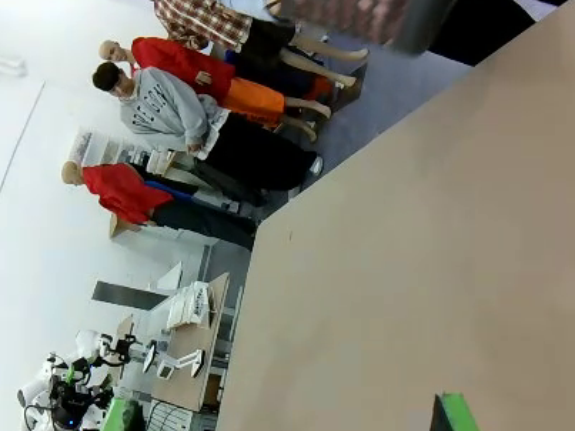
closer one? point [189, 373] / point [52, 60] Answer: point [189, 373]
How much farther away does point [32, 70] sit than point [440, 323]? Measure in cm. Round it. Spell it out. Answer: four hundred twenty centimetres
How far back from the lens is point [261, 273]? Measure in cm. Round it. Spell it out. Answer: one hundred twenty-four centimetres
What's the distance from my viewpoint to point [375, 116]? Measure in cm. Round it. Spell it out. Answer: three hundred one centimetres
